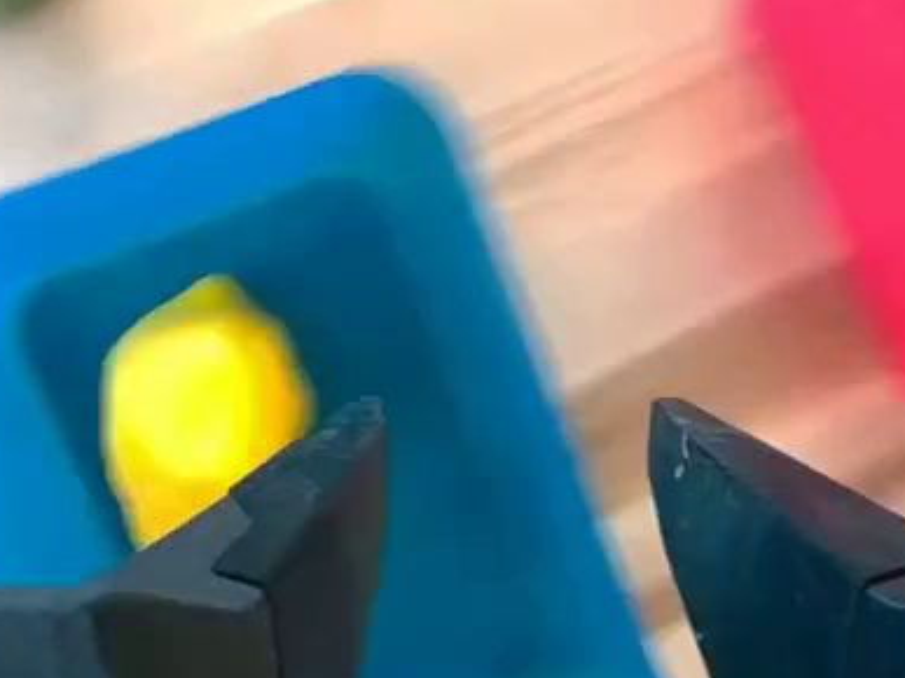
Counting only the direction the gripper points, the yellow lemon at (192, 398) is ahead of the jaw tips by 0.04 meters.
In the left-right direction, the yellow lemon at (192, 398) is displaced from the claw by 0.06 meters to the left.
